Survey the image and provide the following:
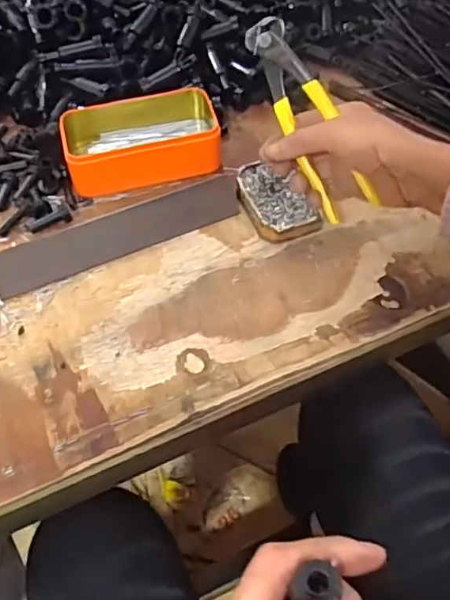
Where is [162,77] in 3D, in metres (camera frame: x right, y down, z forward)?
(-0.063, -0.226, 0.618)

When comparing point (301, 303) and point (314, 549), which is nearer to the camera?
point (314, 549)

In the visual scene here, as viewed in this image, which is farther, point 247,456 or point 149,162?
point 247,456

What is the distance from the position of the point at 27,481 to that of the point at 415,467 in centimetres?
28.6

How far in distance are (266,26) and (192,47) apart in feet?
0.643

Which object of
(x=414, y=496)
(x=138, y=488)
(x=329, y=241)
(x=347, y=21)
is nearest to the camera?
(x=414, y=496)

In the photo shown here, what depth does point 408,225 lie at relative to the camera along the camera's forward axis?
54.7cm

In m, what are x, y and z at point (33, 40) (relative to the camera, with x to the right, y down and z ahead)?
(-0.202, -0.273, 0.640)

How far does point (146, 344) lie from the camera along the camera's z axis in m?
0.486

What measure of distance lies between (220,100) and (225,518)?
76.2 cm

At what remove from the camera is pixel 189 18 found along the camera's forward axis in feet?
2.096

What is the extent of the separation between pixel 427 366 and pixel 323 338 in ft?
2.697

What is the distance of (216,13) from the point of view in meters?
0.641

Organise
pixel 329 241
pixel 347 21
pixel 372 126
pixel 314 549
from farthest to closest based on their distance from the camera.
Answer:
1. pixel 347 21
2. pixel 329 241
3. pixel 372 126
4. pixel 314 549

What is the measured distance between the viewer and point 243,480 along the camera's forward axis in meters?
1.152

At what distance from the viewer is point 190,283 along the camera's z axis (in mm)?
519

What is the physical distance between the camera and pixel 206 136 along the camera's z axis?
0.575 m

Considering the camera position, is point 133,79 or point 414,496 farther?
point 133,79

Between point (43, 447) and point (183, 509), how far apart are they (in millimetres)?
740

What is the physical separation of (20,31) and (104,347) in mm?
369

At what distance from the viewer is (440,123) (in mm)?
614

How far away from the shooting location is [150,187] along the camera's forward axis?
0.583 meters

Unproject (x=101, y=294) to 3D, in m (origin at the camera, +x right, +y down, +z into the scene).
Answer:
(-0.102, -0.006, 0.515)
